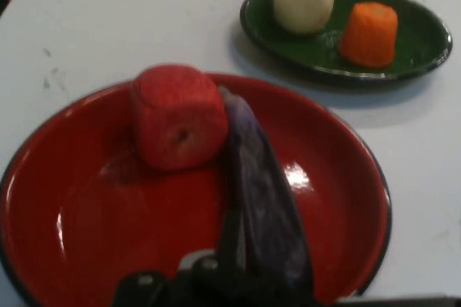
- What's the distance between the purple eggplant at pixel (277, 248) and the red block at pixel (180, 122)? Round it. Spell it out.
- Five inches.
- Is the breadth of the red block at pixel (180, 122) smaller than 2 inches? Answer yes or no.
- No.
